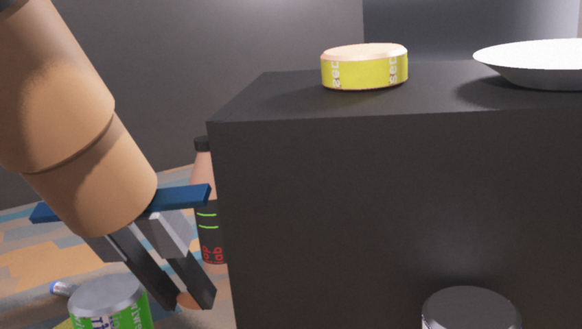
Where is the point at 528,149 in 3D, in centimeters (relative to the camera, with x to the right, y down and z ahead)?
(18.3, -1.2, 41.0)

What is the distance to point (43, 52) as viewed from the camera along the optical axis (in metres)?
0.24

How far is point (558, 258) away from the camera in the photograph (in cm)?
43.7

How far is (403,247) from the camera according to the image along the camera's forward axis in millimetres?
458

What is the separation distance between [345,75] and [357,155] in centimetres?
10.0

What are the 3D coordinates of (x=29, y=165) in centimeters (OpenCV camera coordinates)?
(-12.6, 0.1, 25.7)

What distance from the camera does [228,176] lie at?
18.21 inches

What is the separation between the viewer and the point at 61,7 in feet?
3.18

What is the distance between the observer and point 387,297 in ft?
1.57

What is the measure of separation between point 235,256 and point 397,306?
6.06 inches

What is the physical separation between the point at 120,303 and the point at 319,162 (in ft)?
0.68

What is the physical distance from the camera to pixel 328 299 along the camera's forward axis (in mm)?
489

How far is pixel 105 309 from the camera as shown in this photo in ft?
1.46

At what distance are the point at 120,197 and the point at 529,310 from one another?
35.8 cm

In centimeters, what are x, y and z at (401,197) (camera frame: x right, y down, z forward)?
(9.2, 2.8, 44.2)

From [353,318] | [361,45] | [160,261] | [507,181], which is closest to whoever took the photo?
[507,181]

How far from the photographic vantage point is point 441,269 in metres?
0.46

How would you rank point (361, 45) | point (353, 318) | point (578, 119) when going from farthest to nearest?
point (361, 45), point (353, 318), point (578, 119)

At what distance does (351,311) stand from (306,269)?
0.06 metres

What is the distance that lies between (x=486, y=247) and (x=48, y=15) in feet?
1.20

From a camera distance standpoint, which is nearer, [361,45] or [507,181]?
[507,181]
